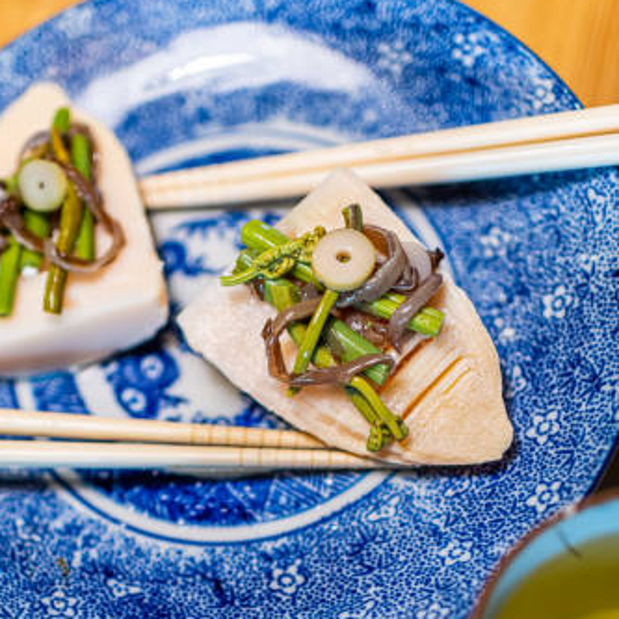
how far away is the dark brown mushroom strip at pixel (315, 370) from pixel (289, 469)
~2.6 cm
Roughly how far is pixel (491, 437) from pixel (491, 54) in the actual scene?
~10.0 cm
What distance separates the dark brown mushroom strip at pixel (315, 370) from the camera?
~35.2 cm
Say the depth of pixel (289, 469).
~36.0 cm
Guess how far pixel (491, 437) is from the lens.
~34.2 cm
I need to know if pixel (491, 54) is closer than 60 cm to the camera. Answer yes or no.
yes
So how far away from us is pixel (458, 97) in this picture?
~37.3 cm
